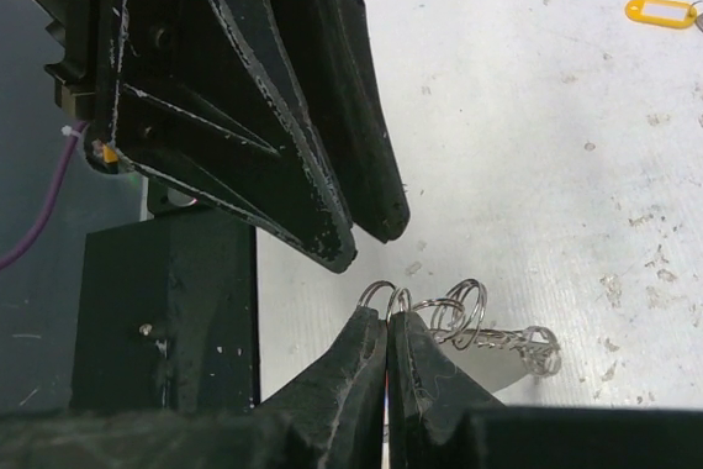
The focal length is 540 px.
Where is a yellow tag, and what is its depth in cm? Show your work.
Pixel: (671, 14)
Endpoints: (625, 6), (695, 18)
Size in pixels = √((695 - 625)² + (18 - 6)²) = 71 px
Real size ≈ 4.9 cm
Depth = focal length × real size / size in pixels = 540 × 4.9 / 71 = 37.3 cm
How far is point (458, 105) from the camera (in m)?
0.394
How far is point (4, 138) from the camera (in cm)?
47.1
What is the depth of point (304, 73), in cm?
16.8
